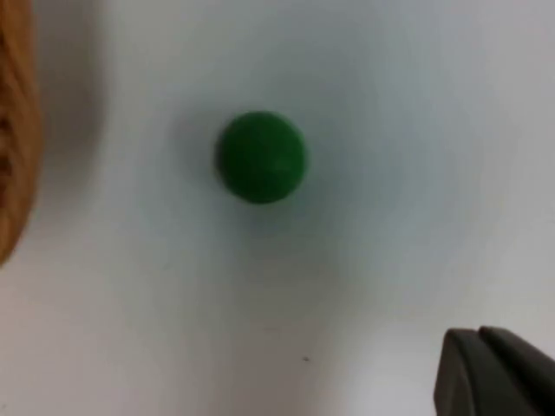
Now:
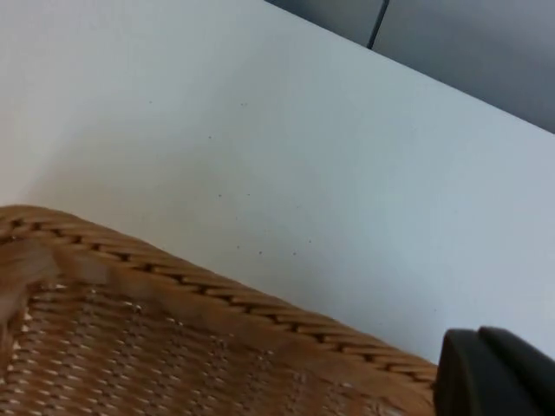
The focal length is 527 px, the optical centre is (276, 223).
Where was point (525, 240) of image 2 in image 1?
out of view
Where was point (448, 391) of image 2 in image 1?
on the gripper
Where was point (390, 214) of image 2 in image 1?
out of view
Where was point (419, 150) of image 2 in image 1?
out of view
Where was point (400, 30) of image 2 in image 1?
out of view
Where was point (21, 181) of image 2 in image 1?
out of view
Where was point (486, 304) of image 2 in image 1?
out of view
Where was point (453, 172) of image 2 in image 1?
out of view
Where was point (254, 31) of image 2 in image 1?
out of view
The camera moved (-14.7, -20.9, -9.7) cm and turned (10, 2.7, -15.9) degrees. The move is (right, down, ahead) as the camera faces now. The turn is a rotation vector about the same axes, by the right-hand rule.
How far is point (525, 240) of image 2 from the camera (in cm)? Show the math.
Same point in image 1: out of view, so can't triangulate
Depth ≈ 42.1 cm
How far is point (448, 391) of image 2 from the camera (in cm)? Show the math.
Same point in image 1: it moves with the camera, so can't triangulate
Depth ≈ 11.3 cm
